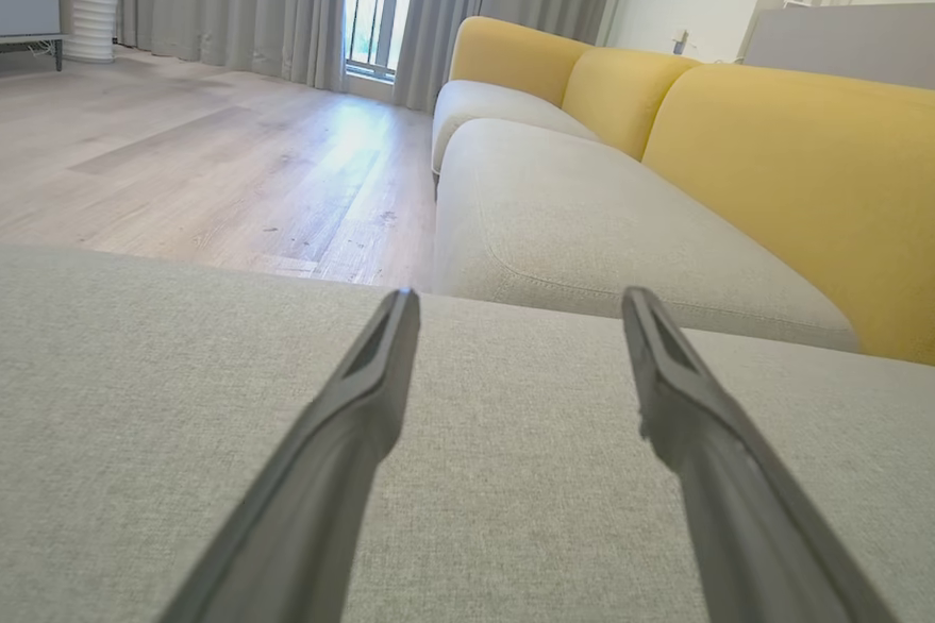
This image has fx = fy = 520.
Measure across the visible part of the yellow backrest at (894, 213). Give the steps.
Actual size ~ 40.3 cm
Endpoints: (861, 339), (927, 90)
Apparent size = sqrt((927 - 861)**2 + (339 - 90)**2) = 258 px
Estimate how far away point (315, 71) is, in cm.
334.8
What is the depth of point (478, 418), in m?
0.28
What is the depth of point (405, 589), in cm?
18.7
